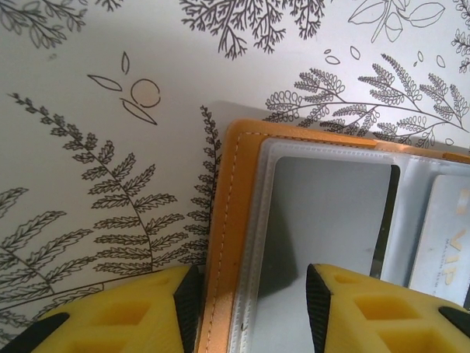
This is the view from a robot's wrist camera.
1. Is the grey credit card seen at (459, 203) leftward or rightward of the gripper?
The answer is right.
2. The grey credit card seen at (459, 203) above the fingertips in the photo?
Yes.
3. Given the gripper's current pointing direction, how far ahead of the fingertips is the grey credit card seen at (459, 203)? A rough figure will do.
Approximately 0.05 m.
